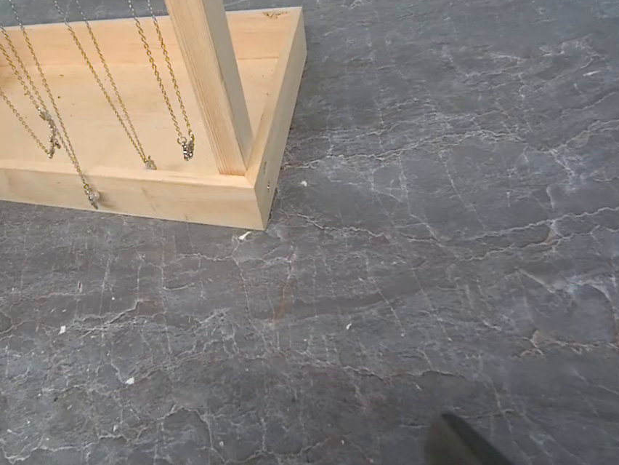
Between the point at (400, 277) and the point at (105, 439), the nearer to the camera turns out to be the point at (105, 439).
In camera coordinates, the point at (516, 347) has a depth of 9.6 inches.
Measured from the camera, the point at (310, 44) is 14.8 inches away.
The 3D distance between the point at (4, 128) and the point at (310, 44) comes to 10.2 inches.
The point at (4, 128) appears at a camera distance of 14.0 inches.
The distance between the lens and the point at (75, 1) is 18.0 inches.
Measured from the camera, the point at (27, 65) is 15.8 inches away.
